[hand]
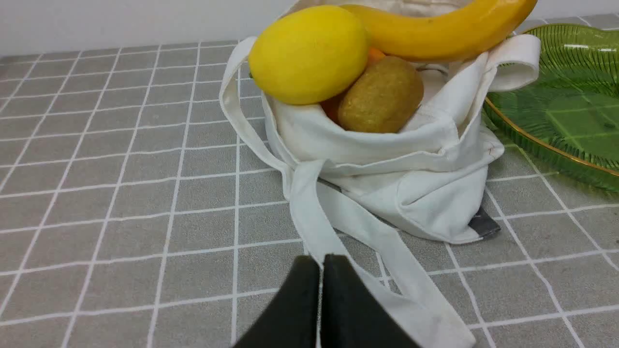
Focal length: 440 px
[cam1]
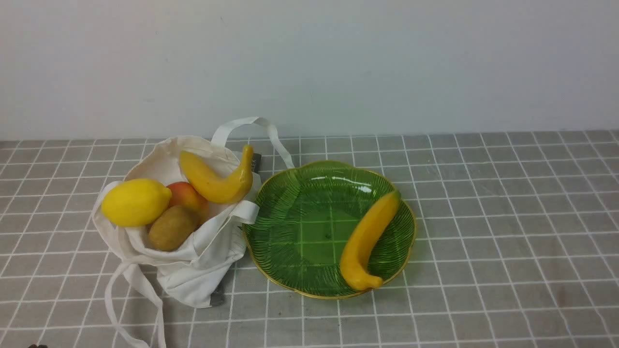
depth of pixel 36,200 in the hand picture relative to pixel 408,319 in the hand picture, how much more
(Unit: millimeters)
90 mm
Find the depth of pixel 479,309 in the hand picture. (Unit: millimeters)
257 mm
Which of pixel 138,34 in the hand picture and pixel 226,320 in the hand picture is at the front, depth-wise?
Pixel 226,320 in the hand picture
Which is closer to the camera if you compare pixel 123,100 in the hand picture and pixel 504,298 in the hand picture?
Pixel 504,298 in the hand picture
